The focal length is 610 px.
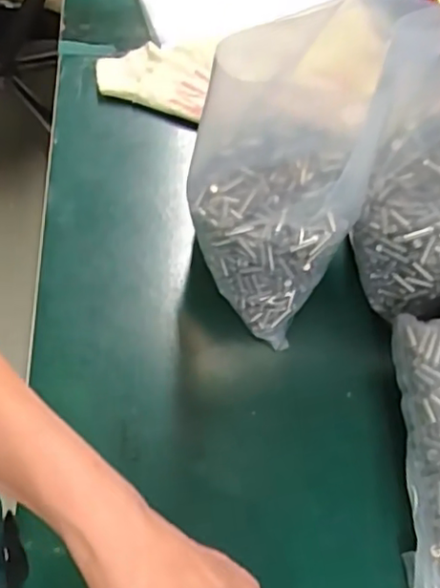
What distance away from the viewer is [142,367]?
0.474 meters

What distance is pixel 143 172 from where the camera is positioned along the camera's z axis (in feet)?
1.824

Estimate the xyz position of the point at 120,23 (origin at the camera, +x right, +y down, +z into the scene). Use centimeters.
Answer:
(-10.0, -27.0, 62.5)

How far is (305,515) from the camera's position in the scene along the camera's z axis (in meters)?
0.433

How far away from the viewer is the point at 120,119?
0.585m

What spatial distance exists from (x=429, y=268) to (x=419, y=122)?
0.102m

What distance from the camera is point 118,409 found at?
1.512 feet

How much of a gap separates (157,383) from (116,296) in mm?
80

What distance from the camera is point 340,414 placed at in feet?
1.524

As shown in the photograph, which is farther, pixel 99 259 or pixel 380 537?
pixel 99 259

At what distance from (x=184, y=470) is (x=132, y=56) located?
0.389 metres

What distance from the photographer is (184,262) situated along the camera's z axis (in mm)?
522

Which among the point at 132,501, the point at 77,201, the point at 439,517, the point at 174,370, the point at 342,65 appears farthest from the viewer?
the point at 77,201

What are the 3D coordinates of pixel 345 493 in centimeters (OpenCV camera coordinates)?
(9.0, 14.4, 43.9)

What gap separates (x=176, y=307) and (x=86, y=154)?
0.176m

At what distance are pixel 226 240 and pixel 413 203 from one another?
0.443ft

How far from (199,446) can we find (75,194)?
0.250 m

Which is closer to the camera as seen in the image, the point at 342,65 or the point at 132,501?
the point at 132,501

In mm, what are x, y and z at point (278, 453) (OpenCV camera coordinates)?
(43, 117, 448)

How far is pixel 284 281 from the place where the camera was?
0.454 meters

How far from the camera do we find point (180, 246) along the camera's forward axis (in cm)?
52.6

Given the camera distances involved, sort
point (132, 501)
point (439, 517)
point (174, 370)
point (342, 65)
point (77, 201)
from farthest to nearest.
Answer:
point (77, 201) > point (174, 370) > point (342, 65) > point (439, 517) > point (132, 501)

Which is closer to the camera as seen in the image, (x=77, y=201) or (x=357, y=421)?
(x=357, y=421)
